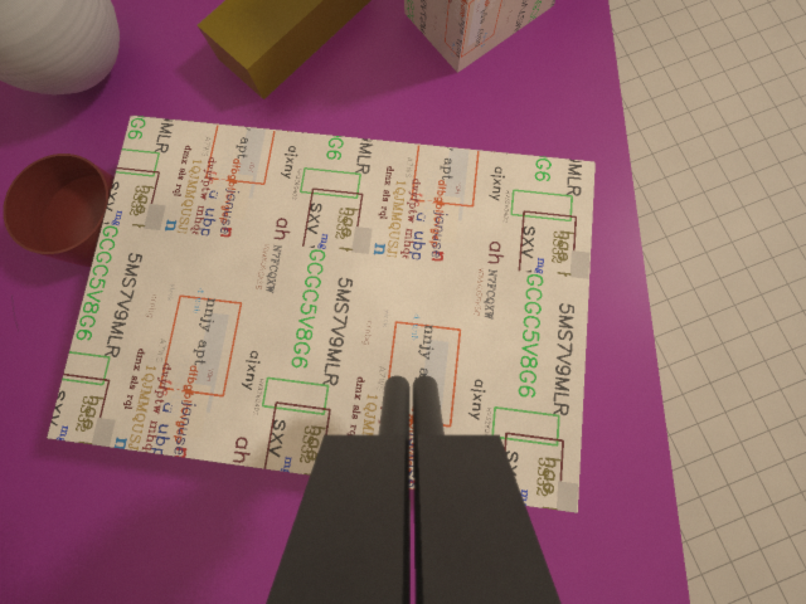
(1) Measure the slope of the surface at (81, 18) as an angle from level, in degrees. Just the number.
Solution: 78
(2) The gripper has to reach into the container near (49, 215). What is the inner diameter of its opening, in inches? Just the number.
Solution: 1.7
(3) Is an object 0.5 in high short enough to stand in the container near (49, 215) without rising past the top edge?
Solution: Yes
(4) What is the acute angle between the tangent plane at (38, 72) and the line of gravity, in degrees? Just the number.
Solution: 0
